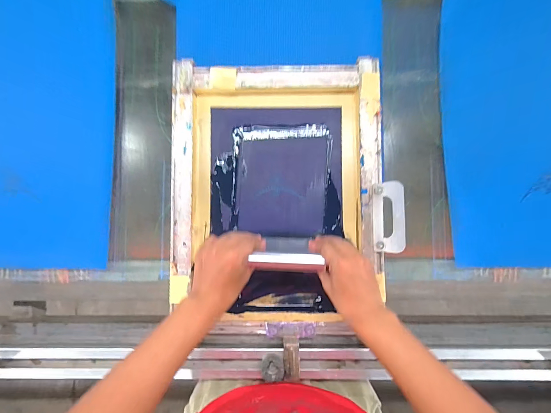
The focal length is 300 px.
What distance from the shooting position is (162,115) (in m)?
0.582

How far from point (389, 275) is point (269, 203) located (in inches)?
10.12

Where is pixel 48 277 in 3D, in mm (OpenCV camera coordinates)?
(-426, 134, 567)

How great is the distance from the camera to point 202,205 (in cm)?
56.1

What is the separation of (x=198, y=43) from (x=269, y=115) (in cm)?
18.9

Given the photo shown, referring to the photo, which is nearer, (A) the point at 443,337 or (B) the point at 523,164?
(A) the point at 443,337

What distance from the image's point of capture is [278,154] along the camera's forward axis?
0.561 metres

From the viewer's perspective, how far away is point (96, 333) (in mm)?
557

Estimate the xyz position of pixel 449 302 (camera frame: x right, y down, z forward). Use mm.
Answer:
(312, 172, 542)

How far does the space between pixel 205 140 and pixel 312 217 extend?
0.811ft

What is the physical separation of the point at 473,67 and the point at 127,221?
2.584 ft

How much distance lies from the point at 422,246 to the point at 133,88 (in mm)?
612

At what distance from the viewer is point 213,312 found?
0.409 metres

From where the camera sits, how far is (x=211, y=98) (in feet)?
1.843

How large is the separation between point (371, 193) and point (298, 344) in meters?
0.287

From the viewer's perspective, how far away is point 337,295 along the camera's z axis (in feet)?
1.390

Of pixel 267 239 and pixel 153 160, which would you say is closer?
pixel 267 239

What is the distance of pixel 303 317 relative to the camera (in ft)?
1.717

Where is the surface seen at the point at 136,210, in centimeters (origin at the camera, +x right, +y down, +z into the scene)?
(-26.3, 0.9, 57.3)

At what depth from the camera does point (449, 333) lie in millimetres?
540
